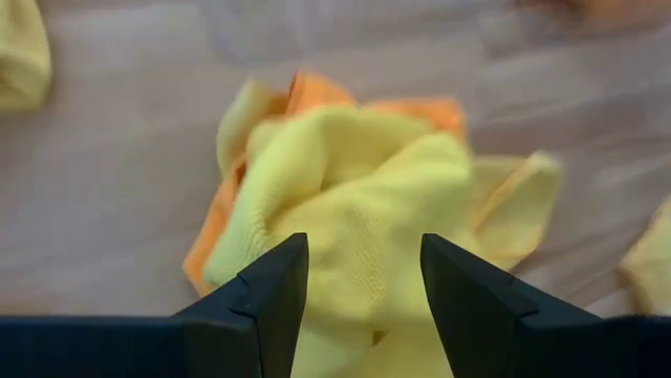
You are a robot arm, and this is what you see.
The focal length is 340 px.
Identify which of the yellow towel near (646, 263) and the orange towel near (312, 93) is closer to the gripper's fingertips.
the orange towel
Find the yellow cloth near (24, 45) in the image. Is the yellow towel near (646, 263) to the right or left of it?
right
When the yellow towel near (646, 263) is moved over to the yellow cloth near (24, 45), does it end up farther from the camera or closer to it?
closer
